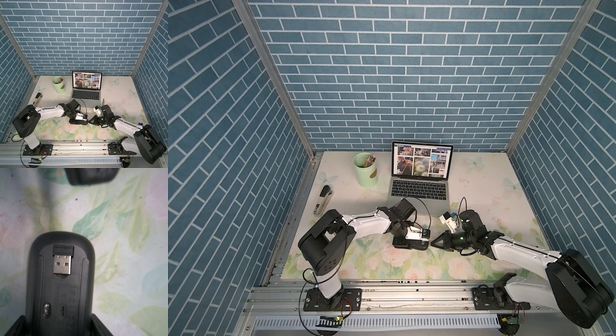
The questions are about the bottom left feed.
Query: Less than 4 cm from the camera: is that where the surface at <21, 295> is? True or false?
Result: false
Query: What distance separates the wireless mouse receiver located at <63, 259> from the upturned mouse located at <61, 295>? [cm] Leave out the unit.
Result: 2.4
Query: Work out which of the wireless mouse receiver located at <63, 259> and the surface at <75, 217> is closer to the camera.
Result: wireless mouse receiver located at <63, 259>
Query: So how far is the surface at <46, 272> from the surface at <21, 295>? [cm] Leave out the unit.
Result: 4.4
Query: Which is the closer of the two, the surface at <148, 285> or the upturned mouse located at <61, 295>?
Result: upturned mouse located at <61, 295>
